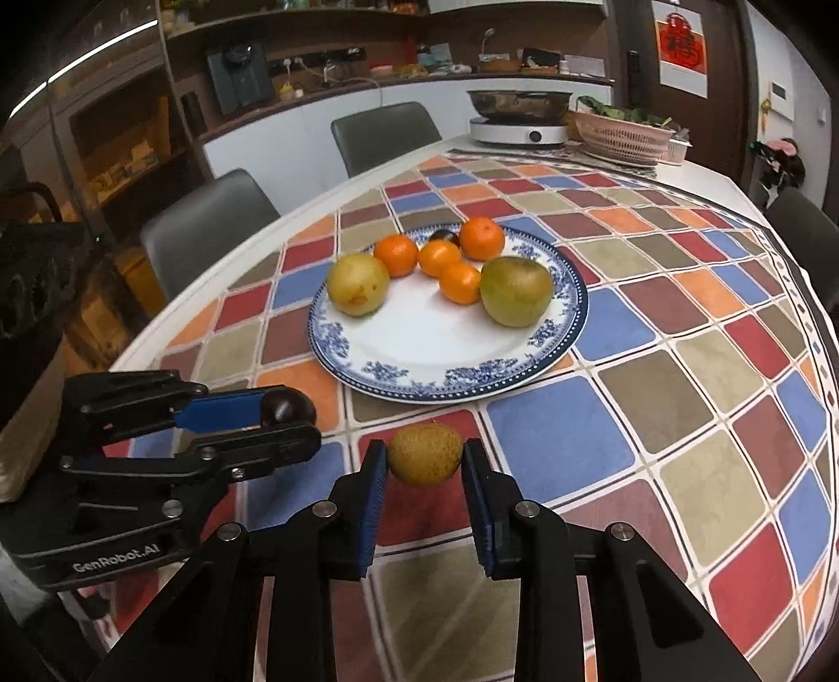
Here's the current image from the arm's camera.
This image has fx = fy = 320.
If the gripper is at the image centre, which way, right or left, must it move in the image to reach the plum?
left

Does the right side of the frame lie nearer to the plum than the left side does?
no

